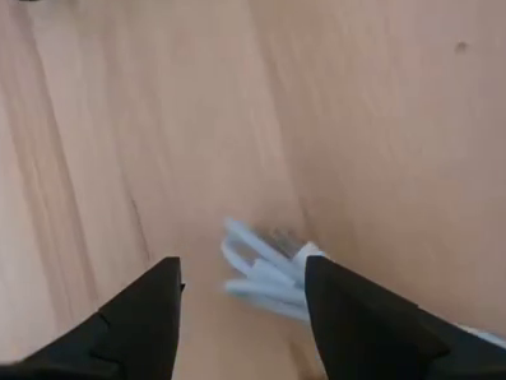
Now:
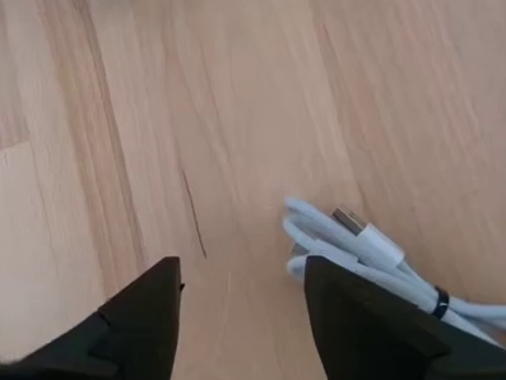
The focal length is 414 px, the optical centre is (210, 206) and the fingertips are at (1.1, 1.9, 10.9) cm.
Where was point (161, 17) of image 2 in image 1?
[102, 27]
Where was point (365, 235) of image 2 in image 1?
[300, 257]
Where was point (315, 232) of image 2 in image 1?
[251, 257]
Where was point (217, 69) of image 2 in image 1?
[159, 81]
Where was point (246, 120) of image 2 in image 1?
[189, 132]
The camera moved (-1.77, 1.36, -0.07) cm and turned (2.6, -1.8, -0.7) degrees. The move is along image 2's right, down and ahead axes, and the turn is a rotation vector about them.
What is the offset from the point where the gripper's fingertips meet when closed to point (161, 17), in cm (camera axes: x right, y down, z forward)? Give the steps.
In image 1: (102, 27)
Lens distortion: small
Corrected for the turn = (102, 27) rotated by (-2.6, 1.8, 0.7) degrees = (120, 49)
Shift in x = 120 − 161 = -41 px
Pixels from centre = 120 − 210 = -90 px
Depth = (focal length × move right − pixels from centre × move ahead) ÷ shift = (414 × (-1.77) − (-90) × (-0.07)) ÷ (-41) = (-732.78 − 6.3) ÷ (-41) = -739.08 ÷ (-41) = 18.0 cm
Right of the camera = (x − centre x) × depth ÷ focal length = (161 − 210) × 18.0 ÷ 414 = -2.1 cm
Down from the camera = (y − centre y) × depth ÷ focal length = (17 − 206) × 18.0 ÷ 414 = -8.2 cm
Offset = (right, down, depth) − fingertips = (-2.1, -8.2, 18.0) − (1.1, 1.9, 10.9) = (-3.2, -10.1, 7.1) cm
If I closed now, would that point be between the fingertips? no
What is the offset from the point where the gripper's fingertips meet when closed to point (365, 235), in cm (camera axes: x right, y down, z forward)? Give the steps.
In image 1: (300, 257)
Lens distortion: small
Corrected for the turn = (300, 257) rotated by (-2.6, 1.8, 0.7) degrees = (314, 278)
Shift in x = 314 − 365 = -51 px
Pixels from centre = 314 − 210 = 104 px
Depth = (focal length × move right − pixels from centre × move ahead) ÷ shift = (414 × (-1.77) − 104 × (-0.07)) ÷ (-51) = (-732.78 − (-7.28)) ÷ (-51) = -725.5 ÷ (-51) = 14.2 cm
Right of the camera = (x − centre x) × depth ÷ focal length = (365 − 210) × 14.2 ÷ 414 = 5.3 cm
Down from the camera = (y − centre y) × depth ÷ focal length = (235 − 206) × 14.2 ÷ 414 = 1.0 cm
Offset = (right, down, depth) − fingertips = (5.3, 1.0, 14.2) − (1.1, 1.9, 10.9) = (4.2, -0.9, 3.3) cm
If I closed now, would that point be between the fingertips? no
